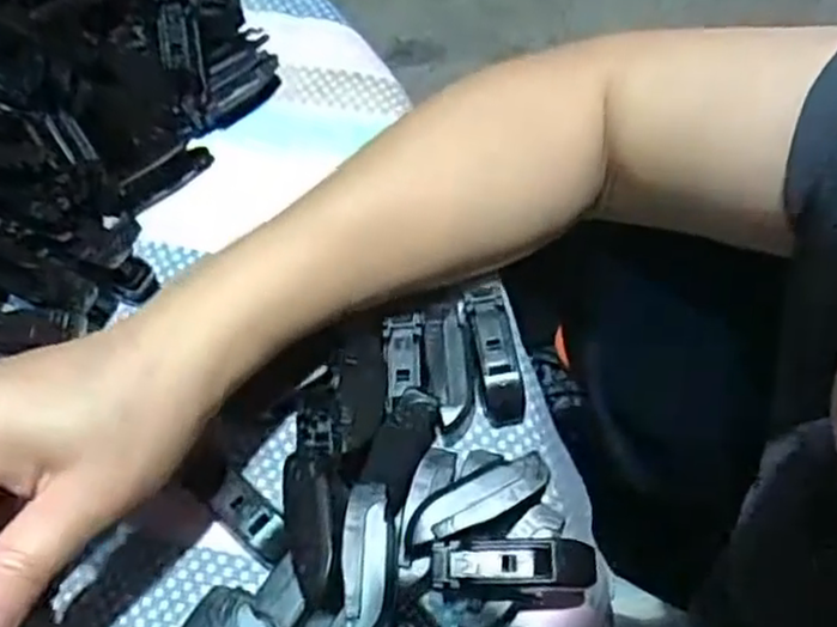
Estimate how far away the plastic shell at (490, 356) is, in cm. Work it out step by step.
Endpoints: (481, 287), (509, 425)
Actual size ~ 5.6 cm
Apparent size = sqrt((509 - 481)**2 + (425 - 287)**2) = 141 px
Focal length ~ 830 px
Depth = focal length * actual size / apparent size = 830 * 5.6 / 141 = 33.0 cm
